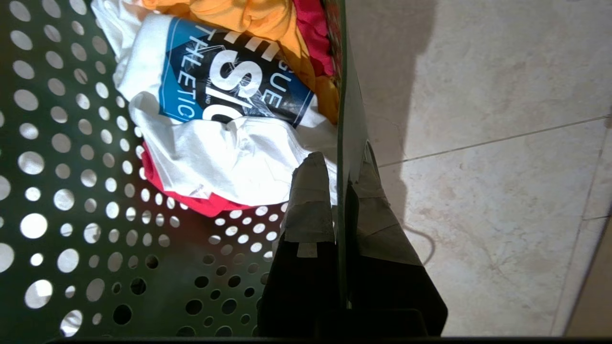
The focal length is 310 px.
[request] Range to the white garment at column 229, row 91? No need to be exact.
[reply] 29cm
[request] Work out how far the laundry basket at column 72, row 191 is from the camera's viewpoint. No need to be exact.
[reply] 23cm
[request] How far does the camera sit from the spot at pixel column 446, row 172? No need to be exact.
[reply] 48cm
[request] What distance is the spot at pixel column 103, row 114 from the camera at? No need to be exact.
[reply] 27cm
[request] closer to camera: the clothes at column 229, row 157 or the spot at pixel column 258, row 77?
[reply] the spot at pixel column 258, row 77
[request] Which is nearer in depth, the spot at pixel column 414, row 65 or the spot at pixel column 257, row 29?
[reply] the spot at pixel column 257, row 29
